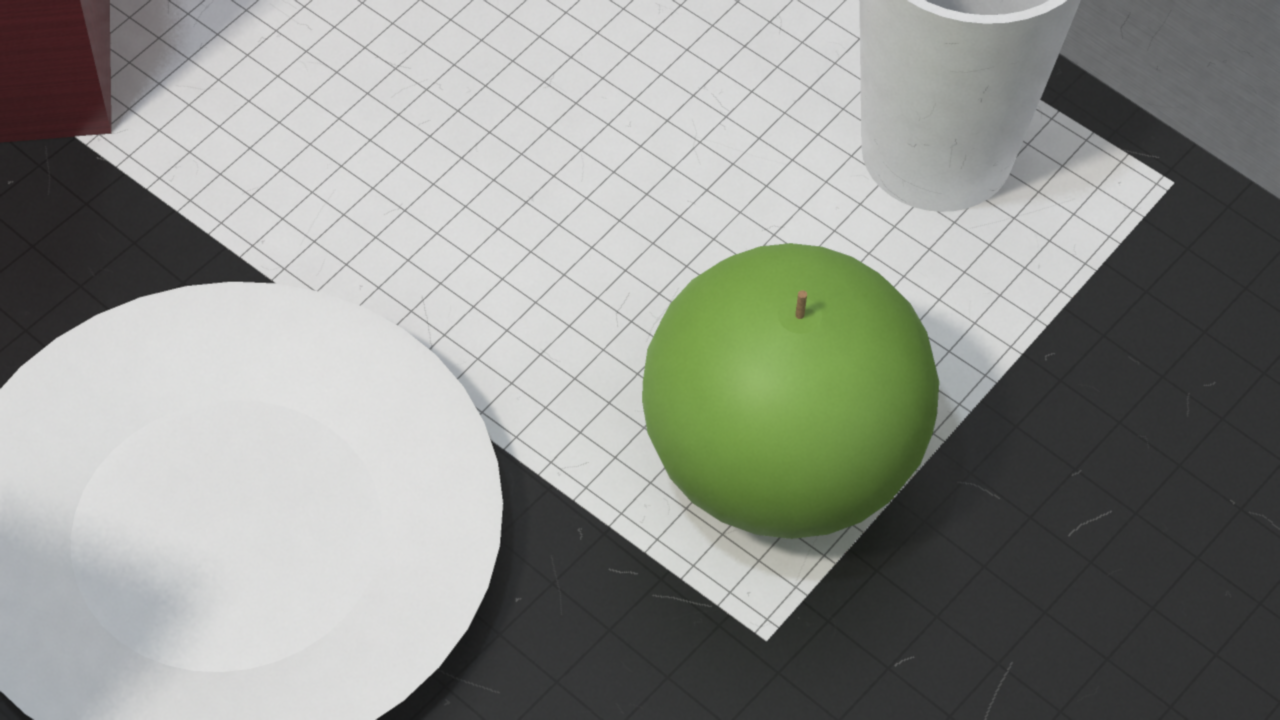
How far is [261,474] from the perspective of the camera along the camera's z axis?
777 mm

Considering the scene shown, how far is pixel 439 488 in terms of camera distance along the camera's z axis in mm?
767

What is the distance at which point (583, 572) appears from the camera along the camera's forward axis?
2.517ft

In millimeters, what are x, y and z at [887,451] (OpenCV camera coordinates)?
(67, 25, 726)

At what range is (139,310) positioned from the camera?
794 mm

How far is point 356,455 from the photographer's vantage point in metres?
0.78

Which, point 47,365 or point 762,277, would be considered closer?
point 762,277

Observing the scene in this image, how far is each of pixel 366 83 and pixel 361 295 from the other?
0.08 meters

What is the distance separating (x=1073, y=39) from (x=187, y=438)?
1.15 m

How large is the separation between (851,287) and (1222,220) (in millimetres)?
167

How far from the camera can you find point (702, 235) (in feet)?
2.73

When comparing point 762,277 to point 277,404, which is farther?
point 277,404

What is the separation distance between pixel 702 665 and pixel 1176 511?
0.15m

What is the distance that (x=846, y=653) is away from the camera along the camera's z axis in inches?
29.72

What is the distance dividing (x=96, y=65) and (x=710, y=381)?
0.763ft

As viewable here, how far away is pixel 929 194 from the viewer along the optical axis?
0.83 m

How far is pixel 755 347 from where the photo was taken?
72.0 cm

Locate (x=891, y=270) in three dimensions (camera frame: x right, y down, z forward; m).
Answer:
(0.078, -0.028, 0.826)

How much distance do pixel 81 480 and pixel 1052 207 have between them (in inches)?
12.23

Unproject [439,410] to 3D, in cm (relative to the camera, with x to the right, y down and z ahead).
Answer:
(-5.9, 1.5, 77.9)
